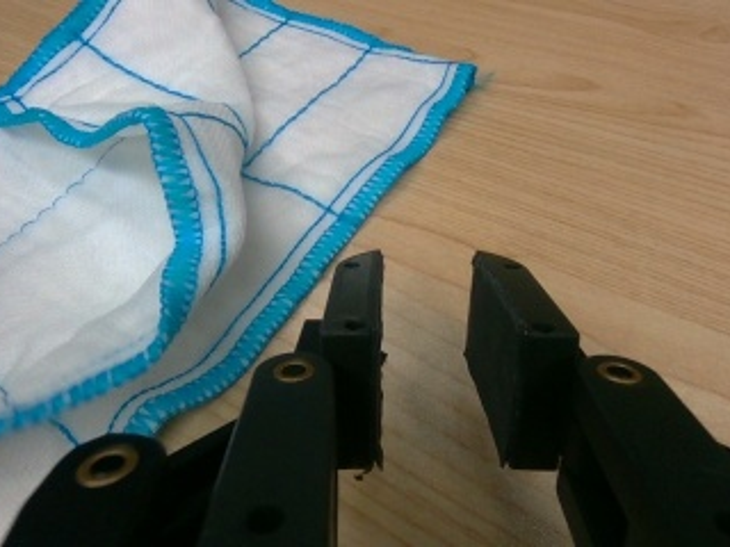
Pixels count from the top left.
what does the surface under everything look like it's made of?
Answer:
light wood or wood-look laminate
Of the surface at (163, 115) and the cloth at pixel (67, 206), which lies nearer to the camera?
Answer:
The nearer one is the surface at (163, 115).
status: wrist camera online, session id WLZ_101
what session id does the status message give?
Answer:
the session id is WLZ_101.
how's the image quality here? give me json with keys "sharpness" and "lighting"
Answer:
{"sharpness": "slightly soft", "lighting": "fairly even indoor-looking light"}
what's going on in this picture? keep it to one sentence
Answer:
a black two-fingered gripper is open above a light wood-look surface, with a crumpled white and blue cloth lying next to it.
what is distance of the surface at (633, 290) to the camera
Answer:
The surface at (633, 290) sits about 0.138 meters away.
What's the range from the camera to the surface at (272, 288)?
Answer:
The surface at (272, 288) sits about 0.145 meters away.
